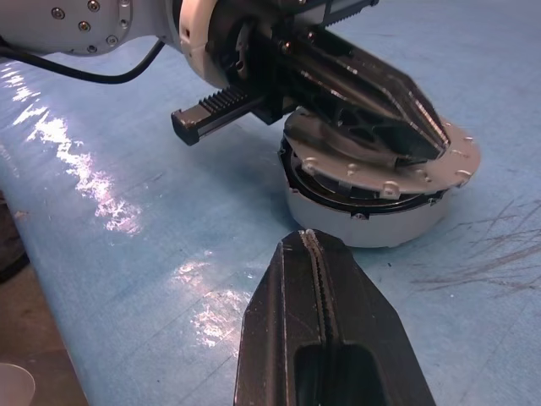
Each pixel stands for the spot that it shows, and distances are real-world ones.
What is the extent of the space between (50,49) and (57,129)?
0.531 feet

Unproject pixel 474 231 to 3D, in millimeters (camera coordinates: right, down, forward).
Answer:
(112, 15, 177)

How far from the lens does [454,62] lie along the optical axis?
1.007ft

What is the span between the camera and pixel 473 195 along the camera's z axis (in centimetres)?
19.4

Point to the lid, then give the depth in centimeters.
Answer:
[423, 173], 14.7 centimeters

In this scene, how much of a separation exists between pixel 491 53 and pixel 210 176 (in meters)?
0.291

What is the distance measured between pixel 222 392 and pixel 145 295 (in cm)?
6.5

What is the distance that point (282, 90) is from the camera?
14.8 cm

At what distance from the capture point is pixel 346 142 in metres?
0.149

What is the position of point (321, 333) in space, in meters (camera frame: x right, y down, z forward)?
(0.010, 0.024, 0.061)

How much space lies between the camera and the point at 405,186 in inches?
5.54

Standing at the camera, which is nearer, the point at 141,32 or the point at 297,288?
the point at 297,288

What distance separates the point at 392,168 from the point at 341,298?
0.096 metres

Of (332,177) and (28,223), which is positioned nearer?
(332,177)

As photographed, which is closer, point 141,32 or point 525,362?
point 525,362

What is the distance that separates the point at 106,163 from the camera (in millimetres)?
257

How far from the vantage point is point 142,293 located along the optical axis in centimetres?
17.5

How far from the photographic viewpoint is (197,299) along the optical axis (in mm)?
168
